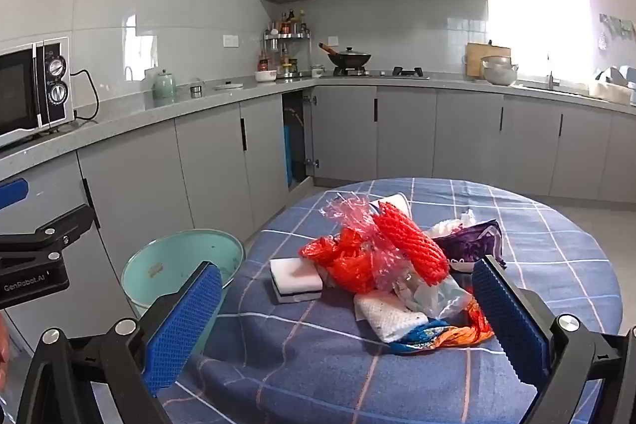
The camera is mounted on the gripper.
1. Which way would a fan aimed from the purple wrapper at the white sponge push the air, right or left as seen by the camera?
Left
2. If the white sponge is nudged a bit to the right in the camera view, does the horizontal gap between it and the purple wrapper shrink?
Yes
